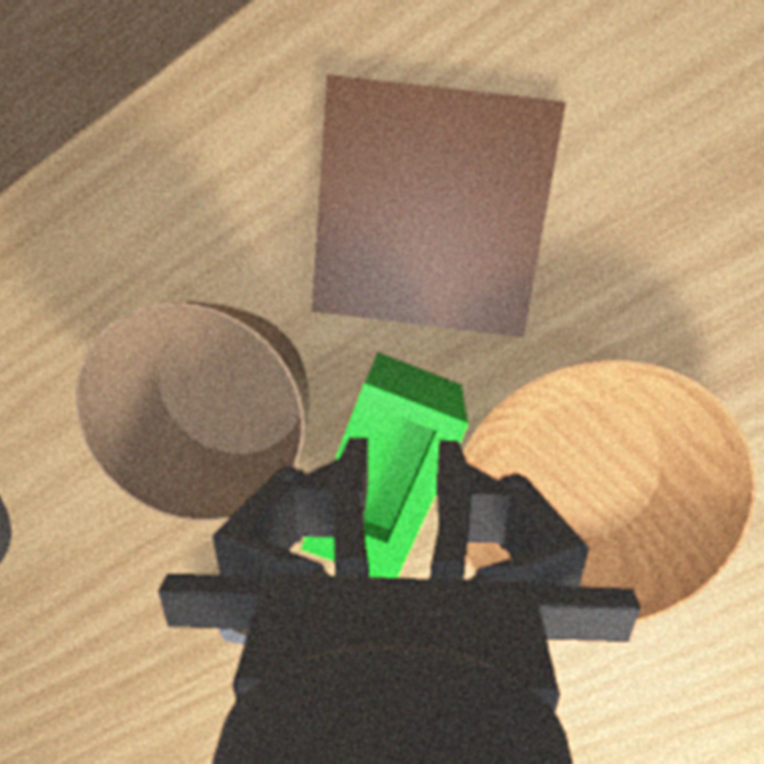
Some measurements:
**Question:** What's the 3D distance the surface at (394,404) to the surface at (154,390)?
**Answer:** 14.4 centimetres.

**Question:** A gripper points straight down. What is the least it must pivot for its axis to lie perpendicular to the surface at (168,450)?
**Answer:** 77°.

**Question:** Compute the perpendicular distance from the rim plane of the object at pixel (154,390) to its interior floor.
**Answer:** 5.4 centimetres.

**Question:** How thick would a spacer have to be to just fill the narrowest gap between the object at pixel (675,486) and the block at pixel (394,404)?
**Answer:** 0.8 centimetres.

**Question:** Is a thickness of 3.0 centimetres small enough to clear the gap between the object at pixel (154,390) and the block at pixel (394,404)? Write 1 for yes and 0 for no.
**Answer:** 0

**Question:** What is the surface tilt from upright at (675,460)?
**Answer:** 48°.

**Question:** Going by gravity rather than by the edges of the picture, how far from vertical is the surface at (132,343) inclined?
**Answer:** 11°.

